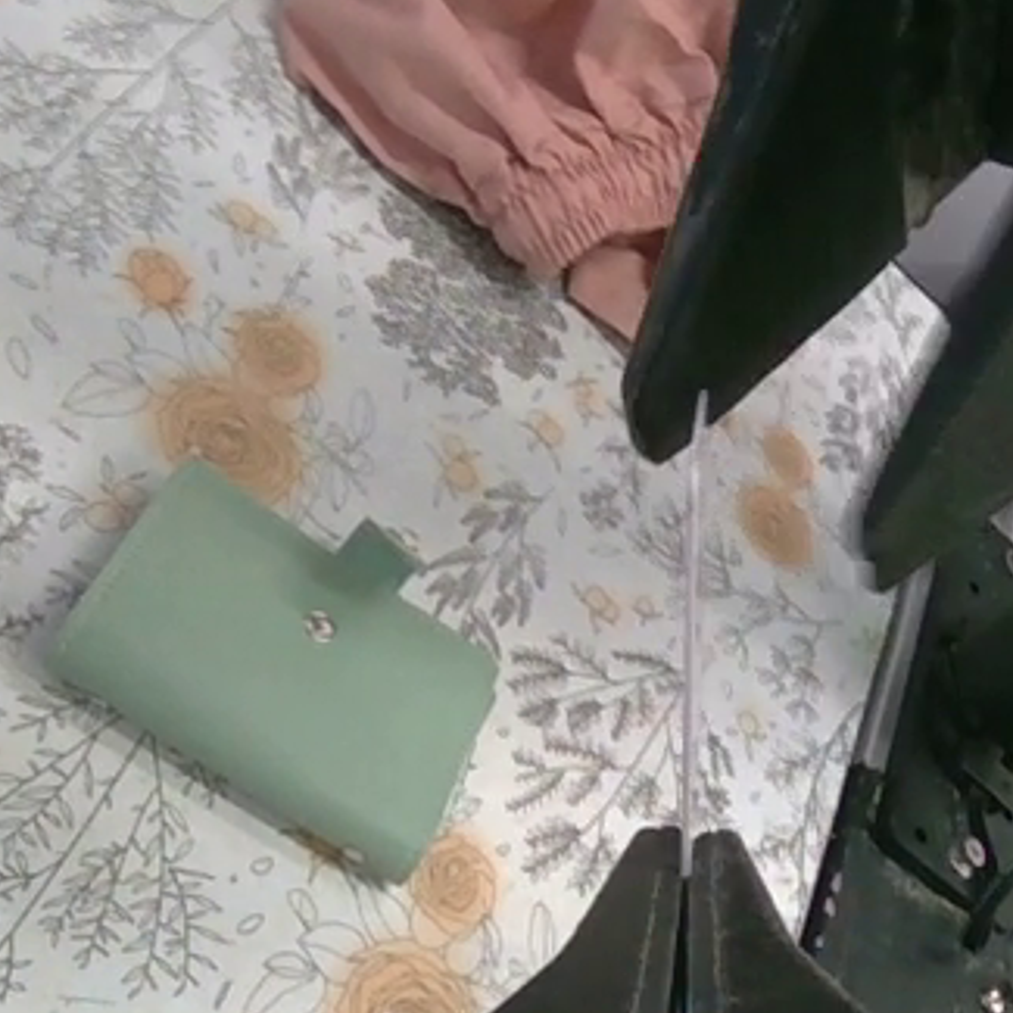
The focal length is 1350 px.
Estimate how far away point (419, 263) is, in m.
0.468
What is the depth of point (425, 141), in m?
0.466
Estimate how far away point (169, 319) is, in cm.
39.1
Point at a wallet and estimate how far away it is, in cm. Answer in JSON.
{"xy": [247, 637], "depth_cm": 34.1}
